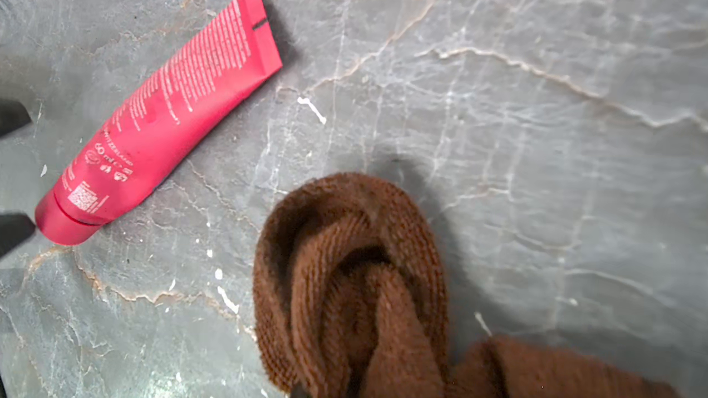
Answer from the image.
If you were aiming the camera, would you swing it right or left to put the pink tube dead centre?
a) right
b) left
b
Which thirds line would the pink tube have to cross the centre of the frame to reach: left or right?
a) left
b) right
b
